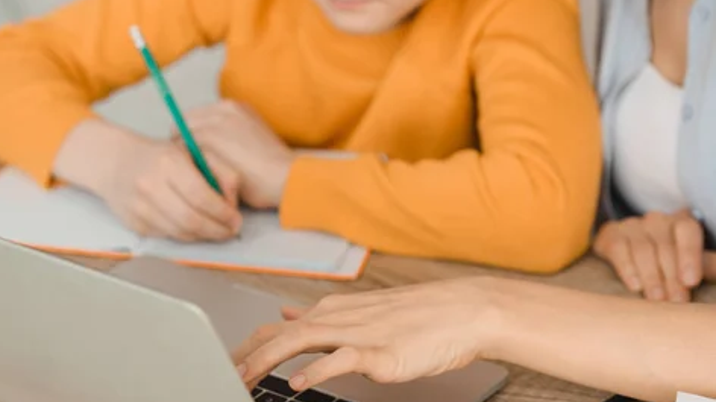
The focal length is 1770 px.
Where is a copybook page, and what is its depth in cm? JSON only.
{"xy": [260, 248], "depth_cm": 147.4}
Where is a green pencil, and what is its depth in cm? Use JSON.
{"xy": [173, 109], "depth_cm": 150.7}
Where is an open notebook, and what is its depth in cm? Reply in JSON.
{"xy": [119, 241], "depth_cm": 150.0}
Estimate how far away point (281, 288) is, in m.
1.418
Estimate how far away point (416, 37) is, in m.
1.569
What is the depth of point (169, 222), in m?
1.482
